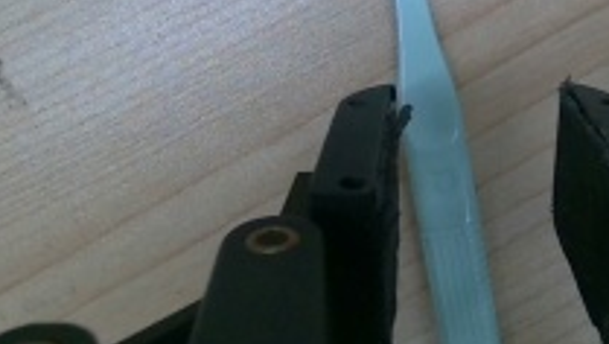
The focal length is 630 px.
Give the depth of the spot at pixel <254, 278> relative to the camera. 6.8 cm or so.
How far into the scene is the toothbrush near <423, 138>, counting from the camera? 12.9 cm.
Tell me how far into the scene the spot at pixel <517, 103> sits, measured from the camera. 12.7 cm, roughly.
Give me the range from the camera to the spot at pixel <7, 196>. It's 14.7 cm away.
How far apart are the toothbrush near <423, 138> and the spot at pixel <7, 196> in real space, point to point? Just about 8.9 cm.
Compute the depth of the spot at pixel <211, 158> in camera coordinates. Depth: 13.9 cm.
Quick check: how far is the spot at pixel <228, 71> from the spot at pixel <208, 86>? Approximately 0.5 cm.
